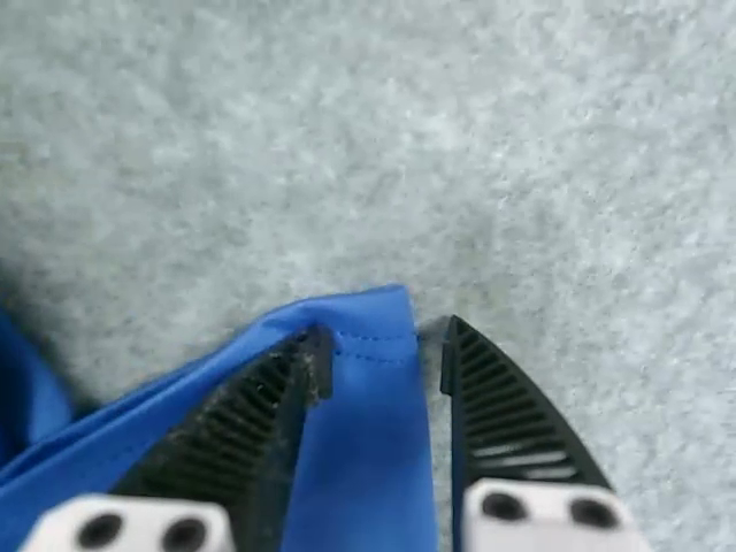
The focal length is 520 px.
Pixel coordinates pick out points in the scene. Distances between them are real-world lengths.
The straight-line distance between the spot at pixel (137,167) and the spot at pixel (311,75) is 3.4 cm.
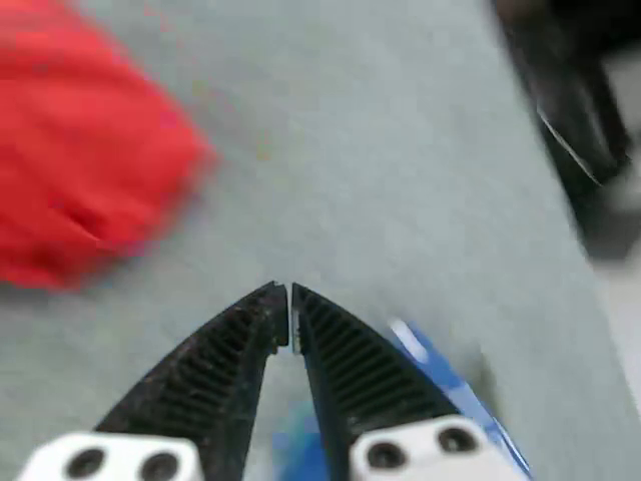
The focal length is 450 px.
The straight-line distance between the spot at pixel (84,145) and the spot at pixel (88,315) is 8.1 cm.
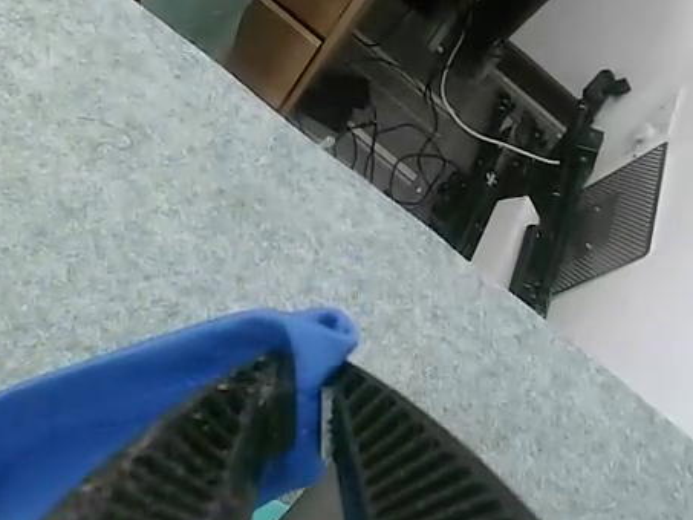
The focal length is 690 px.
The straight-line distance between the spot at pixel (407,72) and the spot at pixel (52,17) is 115.1 cm.
